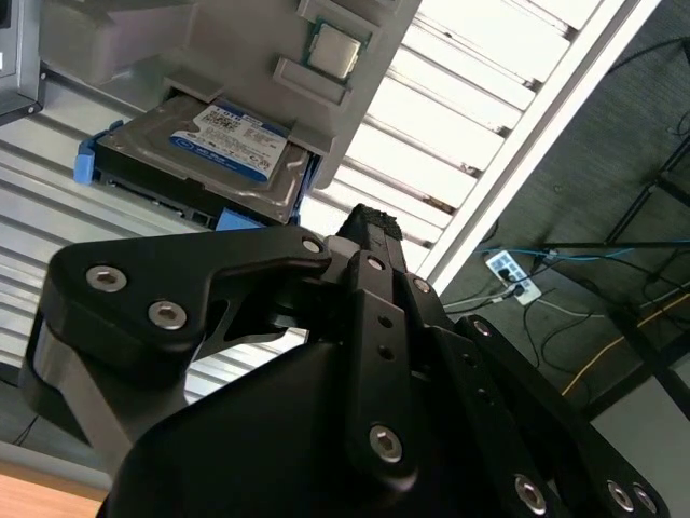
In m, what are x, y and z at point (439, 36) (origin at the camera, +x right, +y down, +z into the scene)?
(0.071, -0.163, 0.314)

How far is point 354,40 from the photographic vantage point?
299 millimetres

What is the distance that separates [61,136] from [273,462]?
40.7 centimetres

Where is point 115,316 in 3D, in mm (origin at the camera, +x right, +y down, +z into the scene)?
(-36, 9, 67)

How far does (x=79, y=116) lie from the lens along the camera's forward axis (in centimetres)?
35.6

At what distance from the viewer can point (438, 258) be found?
0.41 metres

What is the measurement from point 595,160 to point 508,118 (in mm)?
1042

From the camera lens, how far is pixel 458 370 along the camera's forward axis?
88 millimetres

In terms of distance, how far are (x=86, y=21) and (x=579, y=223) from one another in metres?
1.39

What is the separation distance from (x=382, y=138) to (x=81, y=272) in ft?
1.02

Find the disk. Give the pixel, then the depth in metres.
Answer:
(232, 146), 0.267 metres

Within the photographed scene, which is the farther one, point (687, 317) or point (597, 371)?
point (597, 371)

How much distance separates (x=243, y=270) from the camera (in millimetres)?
93

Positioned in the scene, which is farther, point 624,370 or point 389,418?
point 624,370

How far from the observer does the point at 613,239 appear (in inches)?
46.68

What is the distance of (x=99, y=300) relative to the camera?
0.223ft

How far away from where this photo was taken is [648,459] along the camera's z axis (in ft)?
4.74

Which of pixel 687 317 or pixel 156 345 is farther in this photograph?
pixel 687 317
